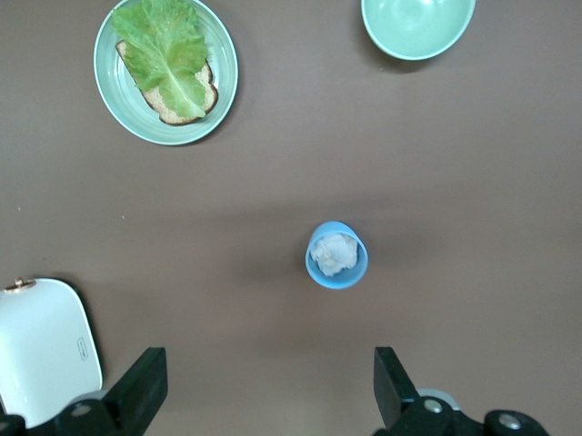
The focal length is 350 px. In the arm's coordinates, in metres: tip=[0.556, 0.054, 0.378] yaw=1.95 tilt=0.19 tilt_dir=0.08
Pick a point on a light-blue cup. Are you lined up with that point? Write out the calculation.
Light-blue cup: at (346, 277)
Where the gripper would land: (300, 196)
Gap right in the picture: about 0.064 m
Gap up in the picture: about -0.099 m
Picture right, in the arm's axes = (cos(yaw), sin(yaw)) = (cos(1.95), sin(1.95)) = (-0.370, 0.929)
Picture up, in the arm's axes = (-sin(yaw), cos(yaw)) = (-0.929, -0.370)
Move = gap right * picture right + gap up * picture up = 0.064 * (-0.370, 0.929) + (-0.099) * (-0.929, -0.370) = (0.068, 0.096) m
Target = tip + move = (0.556, 0.054) + (0.068, 0.096) = (0.624, 0.150) m
Distance to move = sqrt(0.068^2 + 0.096^2) = 0.118 m
Lined up (within 0.02 m)? 0.118 >= 0.02, so no
